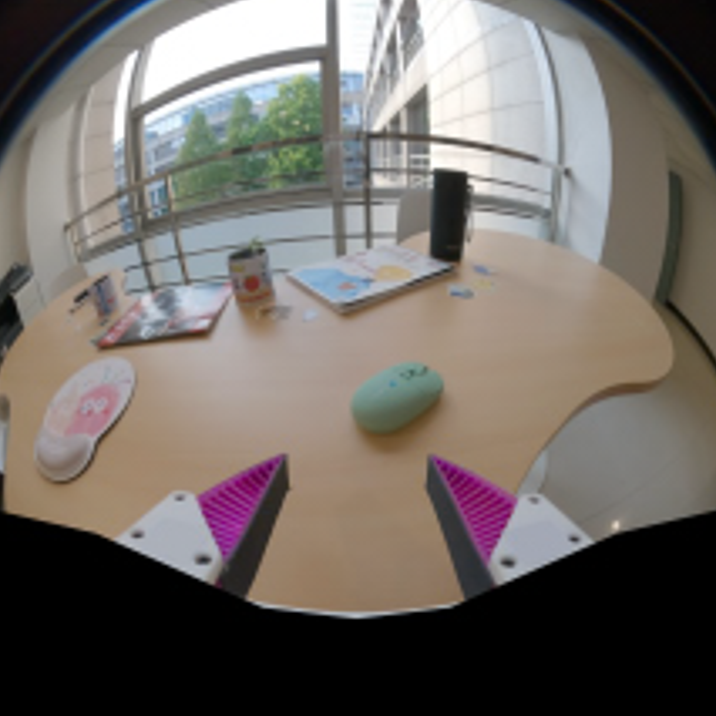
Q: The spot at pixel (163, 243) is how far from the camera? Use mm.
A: 1700 millimeters.
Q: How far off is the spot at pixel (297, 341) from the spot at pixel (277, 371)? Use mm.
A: 62 millimeters.
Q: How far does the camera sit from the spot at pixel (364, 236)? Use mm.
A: 1694 millimeters.
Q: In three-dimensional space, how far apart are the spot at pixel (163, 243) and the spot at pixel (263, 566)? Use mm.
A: 2289 millimeters.
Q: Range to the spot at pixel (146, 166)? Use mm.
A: 1321 millimeters.
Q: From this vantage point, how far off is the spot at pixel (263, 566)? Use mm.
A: 166 millimeters.
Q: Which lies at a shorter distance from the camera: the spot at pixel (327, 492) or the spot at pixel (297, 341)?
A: The spot at pixel (327, 492).
